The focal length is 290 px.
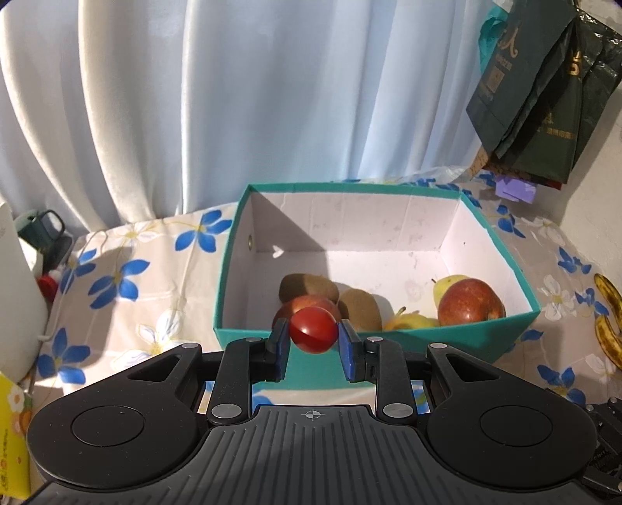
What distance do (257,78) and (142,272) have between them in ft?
1.082

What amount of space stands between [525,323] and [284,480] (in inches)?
10.39

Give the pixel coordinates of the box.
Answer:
[455, 341]

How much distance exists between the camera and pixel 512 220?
502 mm

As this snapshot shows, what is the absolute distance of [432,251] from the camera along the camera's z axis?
1.373 ft

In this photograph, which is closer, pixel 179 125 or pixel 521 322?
pixel 521 322

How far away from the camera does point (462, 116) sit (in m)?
0.530

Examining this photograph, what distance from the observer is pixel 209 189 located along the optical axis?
46.0cm

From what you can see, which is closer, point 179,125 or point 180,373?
point 180,373

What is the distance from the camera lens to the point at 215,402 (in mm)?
62

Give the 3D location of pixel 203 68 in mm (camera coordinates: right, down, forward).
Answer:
(-146, -255, 316)

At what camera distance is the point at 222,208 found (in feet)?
1.580

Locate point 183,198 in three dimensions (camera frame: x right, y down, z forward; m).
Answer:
(-0.214, -0.098, 0.451)

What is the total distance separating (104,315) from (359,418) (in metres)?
0.374

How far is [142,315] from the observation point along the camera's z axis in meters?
0.312

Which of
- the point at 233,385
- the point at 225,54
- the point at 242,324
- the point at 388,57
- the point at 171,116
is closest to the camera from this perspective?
the point at 233,385

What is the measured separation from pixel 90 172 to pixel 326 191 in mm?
394

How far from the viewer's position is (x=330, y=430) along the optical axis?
0.179 ft
